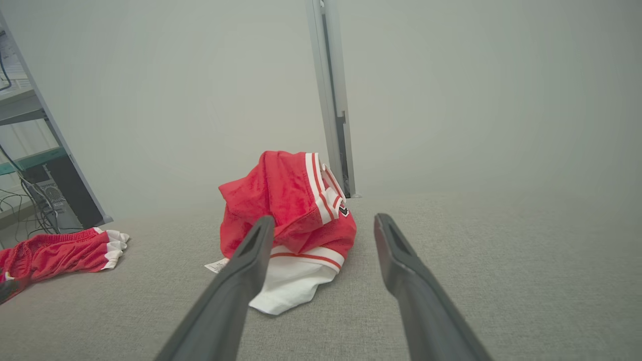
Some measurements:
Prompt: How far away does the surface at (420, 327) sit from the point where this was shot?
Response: Roughly 6.4 cm

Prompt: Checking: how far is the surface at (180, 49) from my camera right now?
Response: Roughly 67.2 cm

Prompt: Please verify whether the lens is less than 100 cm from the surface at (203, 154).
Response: Yes

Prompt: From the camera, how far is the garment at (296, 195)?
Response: Roughly 25.4 cm

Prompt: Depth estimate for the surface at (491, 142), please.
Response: Roughly 64.1 cm

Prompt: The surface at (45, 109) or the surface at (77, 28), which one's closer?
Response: The surface at (77, 28)

